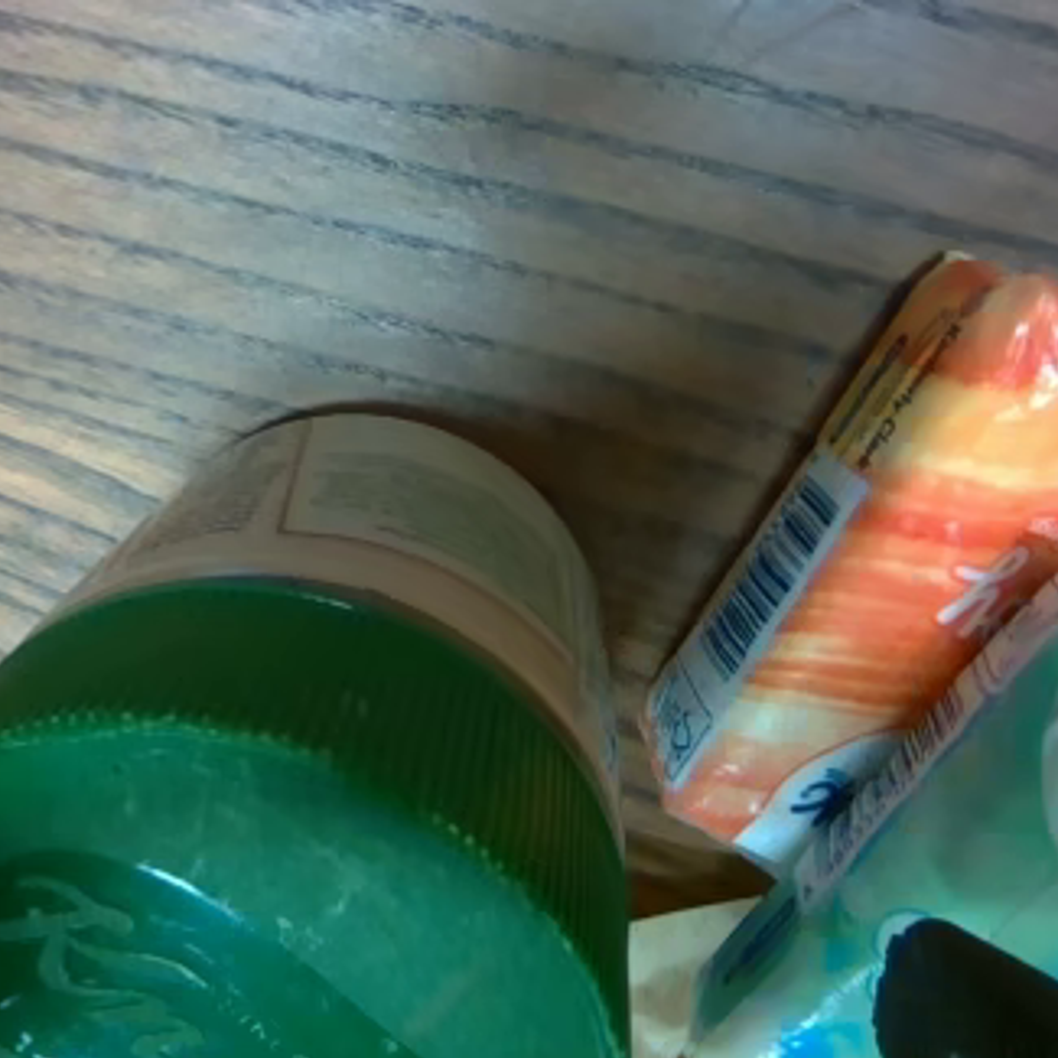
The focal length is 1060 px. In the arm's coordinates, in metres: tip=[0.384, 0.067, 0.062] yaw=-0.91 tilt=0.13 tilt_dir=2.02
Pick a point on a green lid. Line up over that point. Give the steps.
Green lid: pixel (219, 929)
Where the gripper would land: (379, 968)
Error right in the picture ~ -0.010 m
Error up in the picture ~ 0.017 m
Picture right, in the arm's axes = (cos(yaw), sin(yaw)) = (cos(-0.91), sin(-0.91)) = (0.614, -0.790)
Picture up, in the arm's axes = (-sin(yaw), cos(yaw)) = (0.790, 0.614)
Move = error right * picture right + error up * picture up = -0.010 * (0.614, -0.790) + 0.017 * (0.790, 0.614) = (0.007, 0.018) m
Target = tip + move = (0.384, 0.067) + (0.007, 0.018) = (0.391, 0.085) m
Length of the move = sqrt(0.007**2 + 0.018**2) = 0.019 m
Lined up to begin with (within 0.02 m)? 0.019 < 0.02, so yes
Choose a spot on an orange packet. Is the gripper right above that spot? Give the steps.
Orange packet: pixel (1046, 437)
Where the gripper would land: (379, 968)
Error right in the picture ~ 0.064 m
Error up in the picture ~ 0.040 m
Picture right, in the arm's axes = (cos(yaw), sin(yaw)) = (cos(-0.91), sin(-0.91)) = (0.614, -0.790)
Picture up, in the arm's axes = (-sin(yaw), cos(yaw)) = (0.790, 0.614)
Move = error right * picture right + error up * picture up = 0.064 * (0.614, -0.790) + 0.040 * (0.790, 0.614) = (0.071, -0.026) m
Target = tip + move = (0.384, 0.067) + (0.071, -0.026) = (0.455, 0.041) m
Length of the move = sqrt(0.071**2 + (-0.026)**2) = 0.076 m
Lined up (within 0.02 m)? 0.076 >= 0.02, so no
